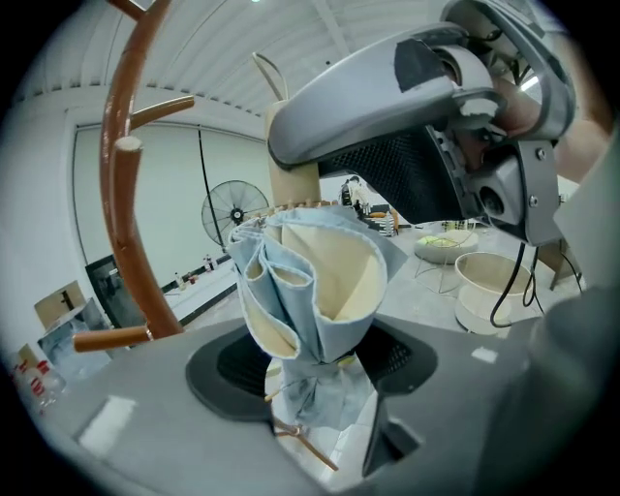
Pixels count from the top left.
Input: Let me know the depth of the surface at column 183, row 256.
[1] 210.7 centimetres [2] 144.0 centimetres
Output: [2]
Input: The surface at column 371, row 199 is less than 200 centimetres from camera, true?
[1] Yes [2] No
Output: [2]
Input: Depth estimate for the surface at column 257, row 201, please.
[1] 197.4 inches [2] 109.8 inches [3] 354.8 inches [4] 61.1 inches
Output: [4]
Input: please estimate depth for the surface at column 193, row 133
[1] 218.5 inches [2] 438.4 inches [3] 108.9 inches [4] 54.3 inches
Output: [4]
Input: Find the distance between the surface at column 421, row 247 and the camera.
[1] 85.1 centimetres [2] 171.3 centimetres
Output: [2]
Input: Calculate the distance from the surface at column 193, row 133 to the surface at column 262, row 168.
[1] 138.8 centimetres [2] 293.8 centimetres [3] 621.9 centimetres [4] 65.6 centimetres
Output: [1]
